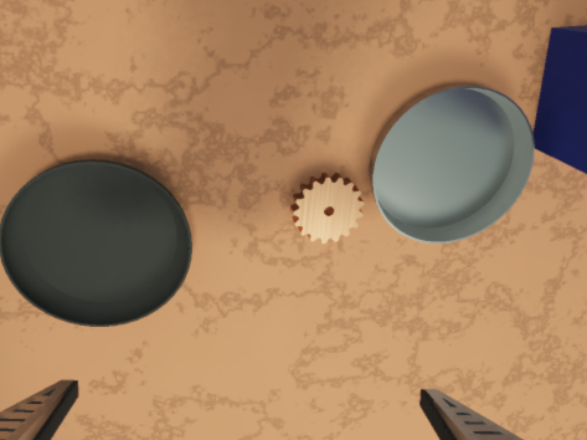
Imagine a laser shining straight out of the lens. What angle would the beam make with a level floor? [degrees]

61

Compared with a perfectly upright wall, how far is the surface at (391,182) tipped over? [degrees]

90

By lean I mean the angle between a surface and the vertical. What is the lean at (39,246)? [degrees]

90

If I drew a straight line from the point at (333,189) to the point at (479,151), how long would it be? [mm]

93

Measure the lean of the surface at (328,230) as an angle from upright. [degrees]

90

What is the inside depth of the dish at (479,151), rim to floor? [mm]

13

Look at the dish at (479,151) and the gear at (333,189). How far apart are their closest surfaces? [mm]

6

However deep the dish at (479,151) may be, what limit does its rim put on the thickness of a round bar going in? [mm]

94

